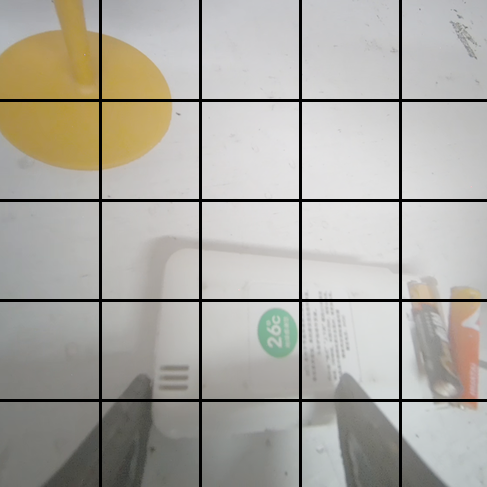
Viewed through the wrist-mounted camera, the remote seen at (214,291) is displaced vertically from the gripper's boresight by 2 cm up.
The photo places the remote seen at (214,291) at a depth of 10 cm.
